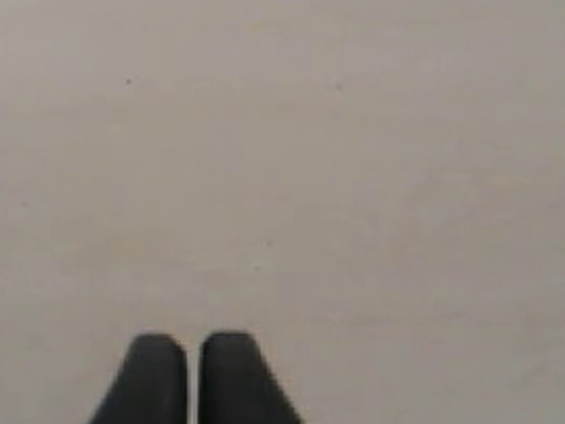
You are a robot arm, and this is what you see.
Comparing how far the surface at x=257, y=248 and the surface at x=248, y=97 are from the camera, the nearer is the surface at x=257, y=248.
Between the surface at x=427, y=91 and the surface at x=248, y=97, the distance is 8.6 cm.
The camera's distance to the surface at x=236, y=145 comes out to 46.0 cm.
The distance between the lens and the surface at x=307, y=3 is 56.8 cm.
The distance from the camera to the surface at x=496, y=70 is 52.1 cm.
From the viewpoint of this photo, the surface at x=255, y=93 is 49.4 cm away.
